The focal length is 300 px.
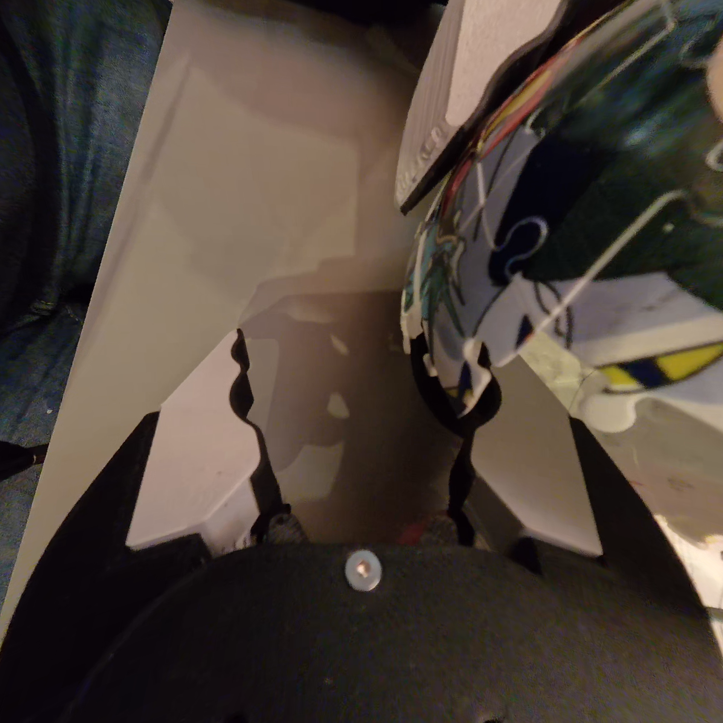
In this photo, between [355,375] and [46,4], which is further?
[46,4]

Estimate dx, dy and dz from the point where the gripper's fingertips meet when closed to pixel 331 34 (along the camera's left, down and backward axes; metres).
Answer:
(0.019, -0.182, -0.030)

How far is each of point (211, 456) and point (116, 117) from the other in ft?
0.889

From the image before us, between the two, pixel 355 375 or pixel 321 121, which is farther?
pixel 321 121

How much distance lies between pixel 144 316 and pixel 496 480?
0.164m

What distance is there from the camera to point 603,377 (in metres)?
0.040

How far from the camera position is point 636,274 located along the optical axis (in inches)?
1.42

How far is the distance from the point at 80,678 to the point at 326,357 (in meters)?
0.117

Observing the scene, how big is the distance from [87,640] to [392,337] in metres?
0.131

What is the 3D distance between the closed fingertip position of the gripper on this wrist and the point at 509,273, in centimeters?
10.6

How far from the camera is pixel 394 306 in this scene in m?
0.153

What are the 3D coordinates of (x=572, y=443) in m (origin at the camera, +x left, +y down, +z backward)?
(-0.054, 0.021, -0.078)

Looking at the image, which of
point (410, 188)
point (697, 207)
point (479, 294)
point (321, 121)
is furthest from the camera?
point (321, 121)

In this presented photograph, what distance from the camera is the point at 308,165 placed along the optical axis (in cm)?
16.6

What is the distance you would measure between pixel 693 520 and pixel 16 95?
1.194 feet

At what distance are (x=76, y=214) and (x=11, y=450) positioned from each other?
0.571 feet

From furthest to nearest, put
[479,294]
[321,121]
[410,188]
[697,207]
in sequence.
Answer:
1. [321,121]
2. [410,188]
3. [479,294]
4. [697,207]

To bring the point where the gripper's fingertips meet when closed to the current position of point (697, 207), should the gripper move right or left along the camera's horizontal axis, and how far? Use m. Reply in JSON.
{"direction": "right", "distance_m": 0.036}

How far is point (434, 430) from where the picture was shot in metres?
0.142

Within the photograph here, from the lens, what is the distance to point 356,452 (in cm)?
13.9

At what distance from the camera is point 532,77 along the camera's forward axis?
61 mm

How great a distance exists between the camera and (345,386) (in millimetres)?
145

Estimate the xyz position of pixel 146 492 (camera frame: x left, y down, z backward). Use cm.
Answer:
(4.6, 2.8, -6.5)

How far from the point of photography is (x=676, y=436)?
0.381 ft

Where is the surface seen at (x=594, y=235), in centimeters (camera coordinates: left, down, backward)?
(-3.0, -1.6, -4.0)

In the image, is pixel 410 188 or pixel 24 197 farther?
pixel 24 197

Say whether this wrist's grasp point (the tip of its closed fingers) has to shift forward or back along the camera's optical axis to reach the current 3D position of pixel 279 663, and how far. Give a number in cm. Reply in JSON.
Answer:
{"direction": "back", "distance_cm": 11.2}
